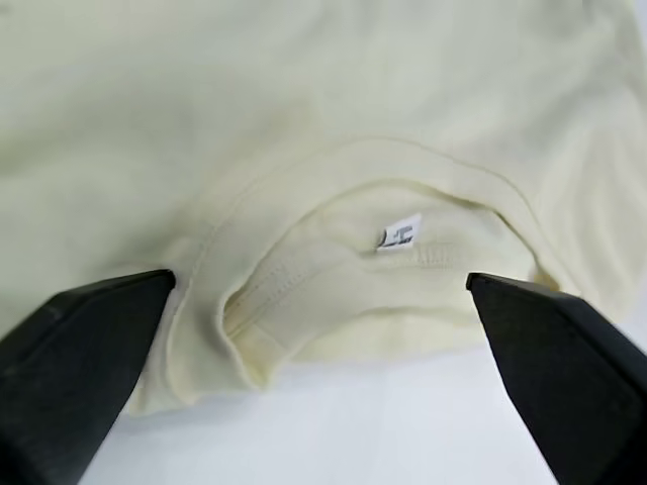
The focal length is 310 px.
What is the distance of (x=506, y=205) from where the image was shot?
13.7cm

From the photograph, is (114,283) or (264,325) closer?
(114,283)

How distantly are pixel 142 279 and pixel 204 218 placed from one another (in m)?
0.027

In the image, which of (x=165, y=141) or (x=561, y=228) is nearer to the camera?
(x=165, y=141)

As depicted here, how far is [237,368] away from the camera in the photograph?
94 millimetres

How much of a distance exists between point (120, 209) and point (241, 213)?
3.5cm

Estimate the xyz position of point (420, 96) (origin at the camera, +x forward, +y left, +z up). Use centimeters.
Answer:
(12.8, -4.0, 6.8)

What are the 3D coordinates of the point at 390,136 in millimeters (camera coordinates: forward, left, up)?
(121, -26, 48)

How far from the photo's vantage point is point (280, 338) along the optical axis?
10.0cm

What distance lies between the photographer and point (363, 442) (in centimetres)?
13.7

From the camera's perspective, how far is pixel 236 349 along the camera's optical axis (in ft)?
0.315

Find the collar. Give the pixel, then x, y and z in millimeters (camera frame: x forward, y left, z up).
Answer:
(334,254), at (110, -4, 2)

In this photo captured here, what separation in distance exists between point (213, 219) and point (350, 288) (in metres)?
0.051

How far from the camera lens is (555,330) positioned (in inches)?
2.45

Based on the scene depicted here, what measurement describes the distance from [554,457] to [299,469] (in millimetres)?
97

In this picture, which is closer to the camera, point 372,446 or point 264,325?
point 264,325

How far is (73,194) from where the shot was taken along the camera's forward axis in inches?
3.50

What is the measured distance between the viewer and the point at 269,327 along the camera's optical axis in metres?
0.099
